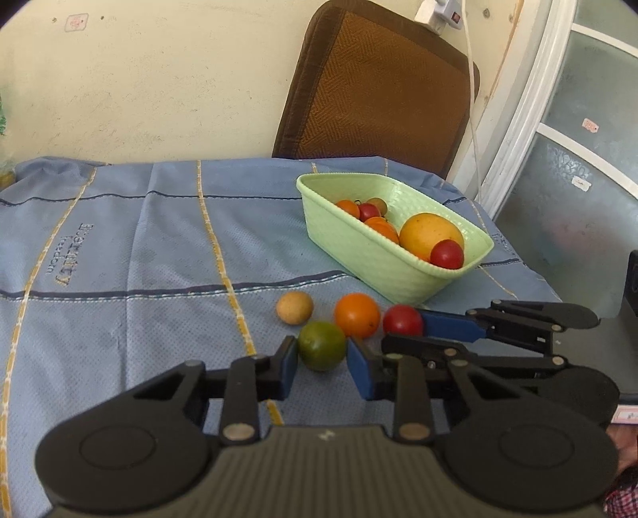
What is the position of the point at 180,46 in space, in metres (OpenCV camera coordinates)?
(-0.184, -0.284, 0.255)

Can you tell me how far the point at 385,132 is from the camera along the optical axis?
1.480ft

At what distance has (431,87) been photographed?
417 mm

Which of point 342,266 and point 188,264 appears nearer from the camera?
point 188,264

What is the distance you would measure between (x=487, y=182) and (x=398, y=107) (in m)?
0.282

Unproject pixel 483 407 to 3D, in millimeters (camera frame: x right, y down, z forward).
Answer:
(40, 34, 62)

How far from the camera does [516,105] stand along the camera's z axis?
47.2 centimetres

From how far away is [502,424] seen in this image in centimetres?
5.5

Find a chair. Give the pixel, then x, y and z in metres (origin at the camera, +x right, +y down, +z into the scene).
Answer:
(379, 92), at (0.082, -0.282, 0.394)

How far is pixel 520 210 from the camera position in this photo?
512 millimetres

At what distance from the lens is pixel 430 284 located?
20.6 centimetres

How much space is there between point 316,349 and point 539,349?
14.4cm

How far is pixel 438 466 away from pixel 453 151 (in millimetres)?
630

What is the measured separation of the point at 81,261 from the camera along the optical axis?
16.9 cm

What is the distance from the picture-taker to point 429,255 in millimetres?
235

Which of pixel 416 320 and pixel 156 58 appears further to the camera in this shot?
pixel 156 58

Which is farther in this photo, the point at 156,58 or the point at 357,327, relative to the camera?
the point at 156,58

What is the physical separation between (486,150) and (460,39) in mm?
252

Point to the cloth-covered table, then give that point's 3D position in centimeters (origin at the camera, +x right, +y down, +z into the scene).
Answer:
(120, 259), at (-15.6, -1.1, 18.5)
